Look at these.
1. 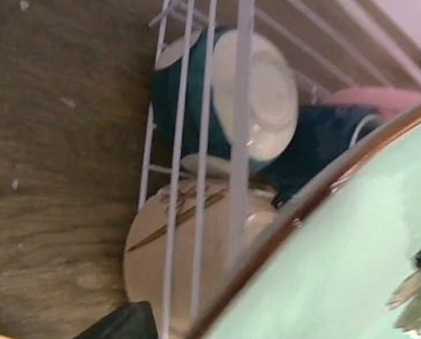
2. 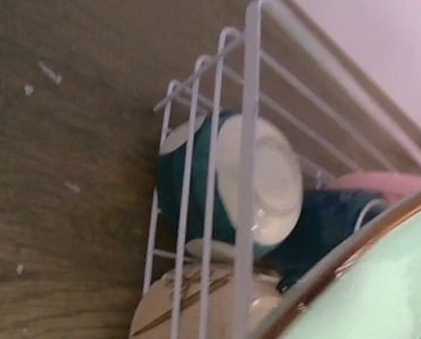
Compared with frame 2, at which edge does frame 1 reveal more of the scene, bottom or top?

Bottom.

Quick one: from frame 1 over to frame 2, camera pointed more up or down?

Up.

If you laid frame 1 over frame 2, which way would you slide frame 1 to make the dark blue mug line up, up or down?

Down.

